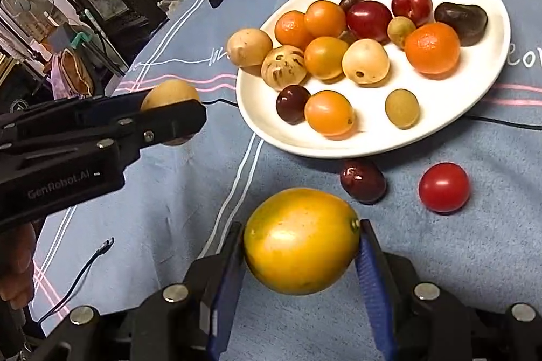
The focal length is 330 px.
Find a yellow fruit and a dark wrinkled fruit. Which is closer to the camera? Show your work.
Yellow fruit: at (302, 235), depth ~ 9.8 cm
Dark wrinkled fruit: at (362, 179), depth ~ 20.9 cm
Depths: 9.8 < 20.9
Answer: yellow fruit
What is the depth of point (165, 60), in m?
0.497
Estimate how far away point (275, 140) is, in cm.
24.8
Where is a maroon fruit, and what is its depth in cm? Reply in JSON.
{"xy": [368, 19], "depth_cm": 27.5}
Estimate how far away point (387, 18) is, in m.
0.275
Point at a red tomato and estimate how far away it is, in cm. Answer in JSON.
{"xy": [443, 189], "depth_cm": 18.0}
